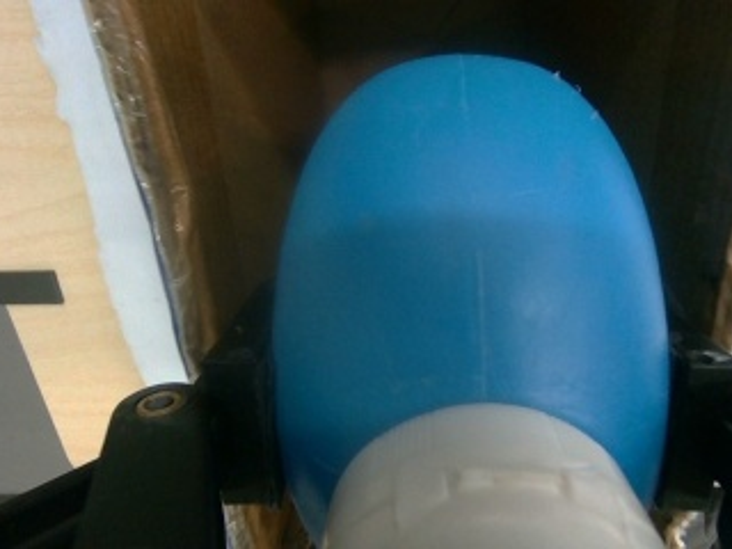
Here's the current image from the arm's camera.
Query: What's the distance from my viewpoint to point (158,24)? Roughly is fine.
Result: 3 inches
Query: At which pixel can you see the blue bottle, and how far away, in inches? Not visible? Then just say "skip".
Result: (474,264), 3 inches
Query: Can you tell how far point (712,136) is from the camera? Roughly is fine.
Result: 3 inches
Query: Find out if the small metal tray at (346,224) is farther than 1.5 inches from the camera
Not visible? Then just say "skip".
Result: skip
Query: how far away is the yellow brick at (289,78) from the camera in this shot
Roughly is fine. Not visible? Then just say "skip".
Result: skip
